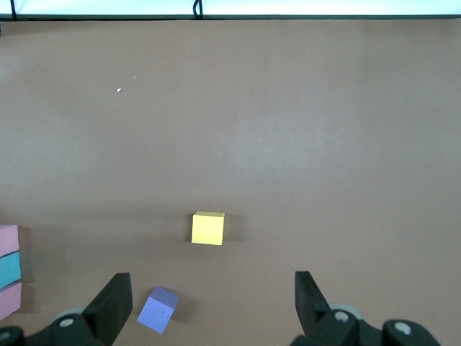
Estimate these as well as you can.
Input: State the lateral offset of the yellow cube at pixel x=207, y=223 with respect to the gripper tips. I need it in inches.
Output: left 1.5 inches
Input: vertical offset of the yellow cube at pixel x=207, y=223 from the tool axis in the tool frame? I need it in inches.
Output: down 3.5 inches
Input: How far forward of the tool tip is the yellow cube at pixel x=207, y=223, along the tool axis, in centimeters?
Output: 40.9 centimeters
